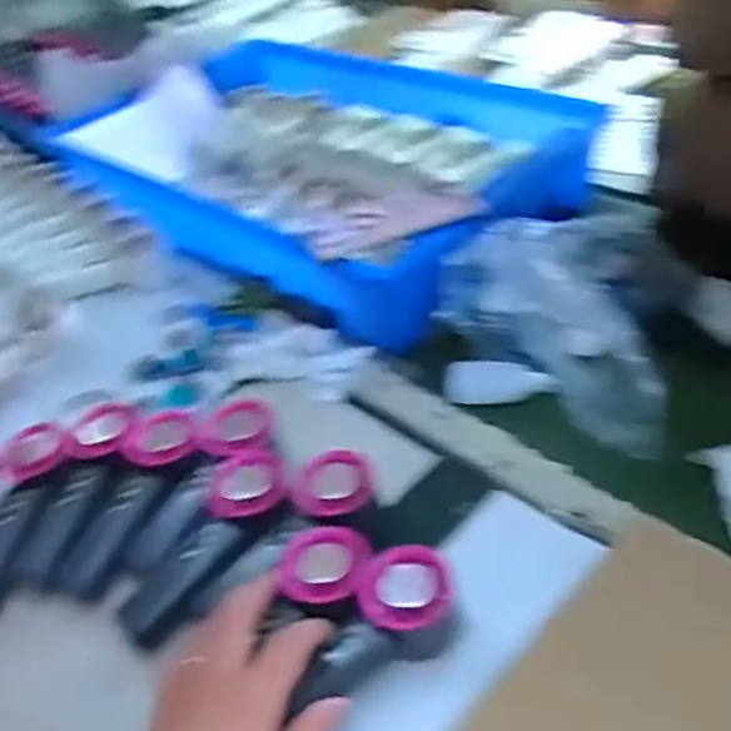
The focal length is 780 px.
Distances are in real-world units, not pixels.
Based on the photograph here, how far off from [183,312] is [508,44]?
76.5 cm

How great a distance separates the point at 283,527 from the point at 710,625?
29.7 cm

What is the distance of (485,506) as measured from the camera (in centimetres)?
59.3

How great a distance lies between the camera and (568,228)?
0.742 meters

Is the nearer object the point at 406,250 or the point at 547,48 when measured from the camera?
the point at 406,250

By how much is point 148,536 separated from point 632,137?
67.4cm

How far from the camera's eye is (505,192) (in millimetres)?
779

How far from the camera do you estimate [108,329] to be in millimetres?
805

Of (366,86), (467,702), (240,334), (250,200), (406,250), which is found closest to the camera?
(467,702)

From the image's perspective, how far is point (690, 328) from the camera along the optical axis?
676mm

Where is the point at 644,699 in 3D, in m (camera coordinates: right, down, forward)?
(0.186, 0.222, 0.520)

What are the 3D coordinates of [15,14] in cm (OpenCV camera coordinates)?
(-71.9, -72.2, 160.2)

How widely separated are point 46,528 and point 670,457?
1.581 feet

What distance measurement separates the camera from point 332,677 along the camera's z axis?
0.475m

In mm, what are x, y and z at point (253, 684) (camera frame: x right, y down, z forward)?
(-61, 174, 427)

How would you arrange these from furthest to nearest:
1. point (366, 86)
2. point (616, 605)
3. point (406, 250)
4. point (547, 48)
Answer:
point (547, 48), point (366, 86), point (406, 250), point (616, 605)

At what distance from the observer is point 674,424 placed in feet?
1.982

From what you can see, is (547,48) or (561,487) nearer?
(561,487)

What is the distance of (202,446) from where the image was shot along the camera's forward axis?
0.618 m

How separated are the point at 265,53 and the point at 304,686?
101.4cm

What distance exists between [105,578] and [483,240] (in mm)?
436

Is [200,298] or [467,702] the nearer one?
[467,702]

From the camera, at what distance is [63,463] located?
0.632m
